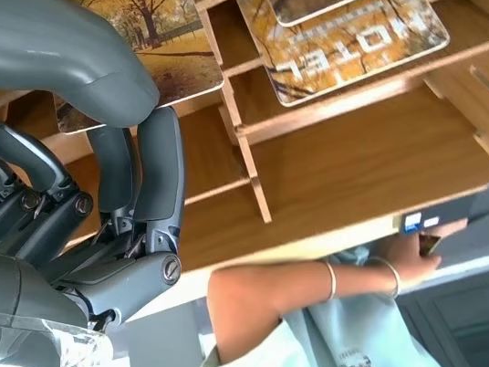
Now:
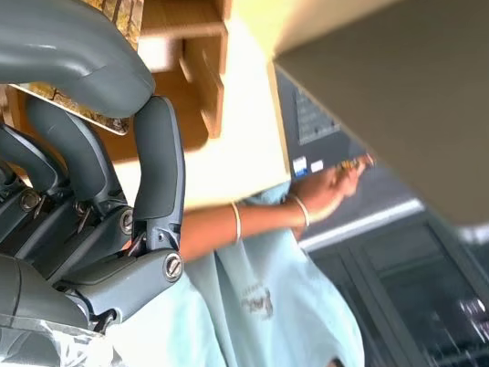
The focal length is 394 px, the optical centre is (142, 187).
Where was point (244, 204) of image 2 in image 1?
[338, 261]
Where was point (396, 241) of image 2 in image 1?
[473, 298]
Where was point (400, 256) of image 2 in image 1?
[478, 315]
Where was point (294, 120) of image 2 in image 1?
hidden
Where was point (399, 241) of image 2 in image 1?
[477, 298]
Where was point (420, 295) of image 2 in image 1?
out of view
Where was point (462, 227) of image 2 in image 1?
out of view
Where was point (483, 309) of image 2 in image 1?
out of view
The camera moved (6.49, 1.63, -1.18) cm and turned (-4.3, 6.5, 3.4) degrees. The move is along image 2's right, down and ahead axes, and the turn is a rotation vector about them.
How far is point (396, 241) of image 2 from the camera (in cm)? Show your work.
Match in image 1: (473, 298)
Lens distortion: too large to triangulate
Depth by eye ≈ 331.4 cm
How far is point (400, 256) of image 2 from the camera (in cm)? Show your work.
Match in image 1: (478, 315)
Lens distortion: small
Without the rotation = (478, 315) rotated by (4.3, -6.5, -3.4) degrees = (407, 257)
Disparity in x = 407 − 400 = 7 px, too small to triangulate
Depth by eye ≈ 326.7 cm
